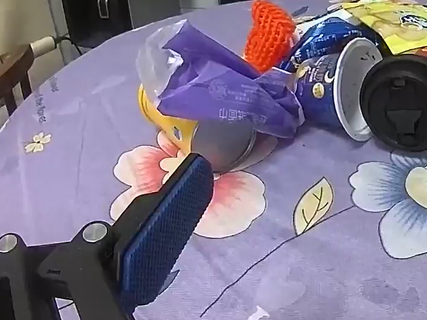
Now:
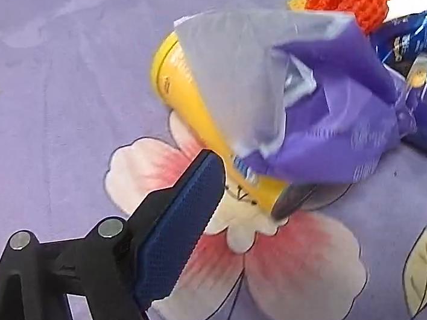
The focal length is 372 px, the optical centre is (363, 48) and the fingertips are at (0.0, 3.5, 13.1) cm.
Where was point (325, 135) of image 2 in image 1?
[189, 86]
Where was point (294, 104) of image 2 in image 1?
[174, 73]
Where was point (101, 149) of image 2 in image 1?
[113, 155]
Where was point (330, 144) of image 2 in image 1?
[193, 91]
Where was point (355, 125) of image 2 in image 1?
[211, 82]
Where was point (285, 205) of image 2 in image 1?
[221, 168]
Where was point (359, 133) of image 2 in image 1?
[217, 87]
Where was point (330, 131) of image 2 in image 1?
[192, 84]
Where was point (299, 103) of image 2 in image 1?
[177, 73]
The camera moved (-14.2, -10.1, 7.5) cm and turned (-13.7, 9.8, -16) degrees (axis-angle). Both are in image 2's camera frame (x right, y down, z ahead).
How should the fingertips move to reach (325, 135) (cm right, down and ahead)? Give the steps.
In image 1: (189, 86)
Lens distortion: too large to triangulate
Depth ≈ 13.9 cm
Right of the camera = (x − centre x) × depth ÷ focal length = (325 − 363) × 13.9 ÷ 372 = -1.4 cm
Down from the camera = (y − centre y) × depth ÷ focal length = (135 − 48) × 13.9 ÷ 372 = 3.3 cm
From the fingertips = (right, down, depth) − fingertips = (-1.4, 3.3, 13.9) − (0.0, 3.5, 13.1) = (-1.4, -0.2, 0.8) cm
Would the fingertips close on that exact spot? maybe
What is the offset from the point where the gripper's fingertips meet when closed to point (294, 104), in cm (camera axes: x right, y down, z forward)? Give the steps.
In image 1: (174, 73)
Lens distortion: too large to triangulate
Depth ≈ 13.5 cm
Right of the camera = (x − centre x) × depth ÷ focal length = (294 − 363) × 13.5 ÷ 372 = -2.5 cm
Down from the camera = (y − centre y) × depth ÷ focal length = (104 − 48) × 13.5 ÷ 372 = 2.0 cm
From the fingertips = (right, down, depth) − fingertips = (-2.5, 2.0, 13.5) − (0.0, 3.5, 13.1) = (-2.5, -1.5, 0.4) cm
Would the fingertips close on that exact spot? maybe
